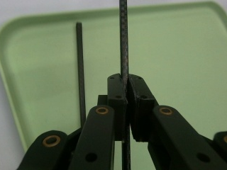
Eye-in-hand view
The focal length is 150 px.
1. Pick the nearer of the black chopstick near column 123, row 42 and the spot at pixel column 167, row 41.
The black chopstick near column 123, row 42.
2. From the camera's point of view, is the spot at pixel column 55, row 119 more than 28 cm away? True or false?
False.
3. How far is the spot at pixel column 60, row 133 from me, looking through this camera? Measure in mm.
62 mm.
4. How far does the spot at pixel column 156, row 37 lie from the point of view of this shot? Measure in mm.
221 mm.
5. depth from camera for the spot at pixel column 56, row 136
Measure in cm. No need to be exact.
6 cm.
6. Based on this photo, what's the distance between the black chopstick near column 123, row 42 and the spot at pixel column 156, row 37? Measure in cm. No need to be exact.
14 cm.
